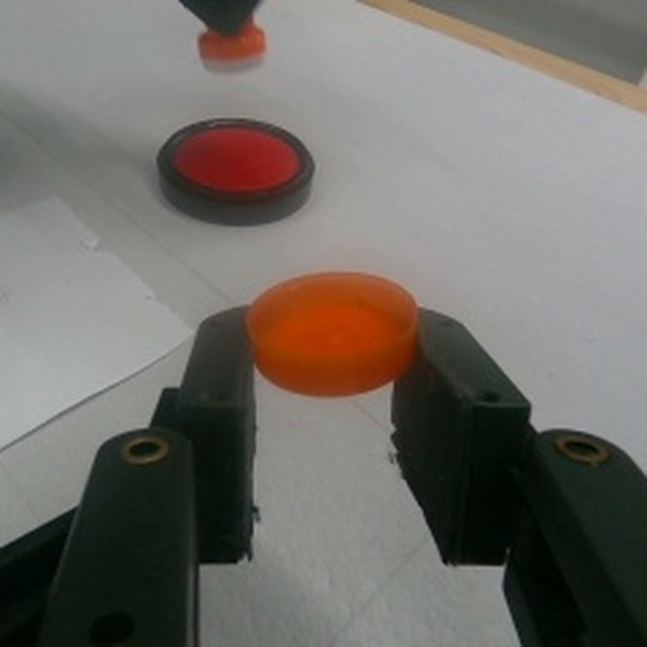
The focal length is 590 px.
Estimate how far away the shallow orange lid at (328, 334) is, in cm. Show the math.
Physical size ≈ 2.7 cm
Edge pixels: (249, 334), (416, 334)
Size in pixels = 416 - 249 = 167 px
Distance = focal length × physical size / size in pixels = 590 × 2.7 / 167 = 9.5 cm
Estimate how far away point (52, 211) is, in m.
0.243
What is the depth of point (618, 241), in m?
0.255
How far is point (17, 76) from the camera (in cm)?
32.3
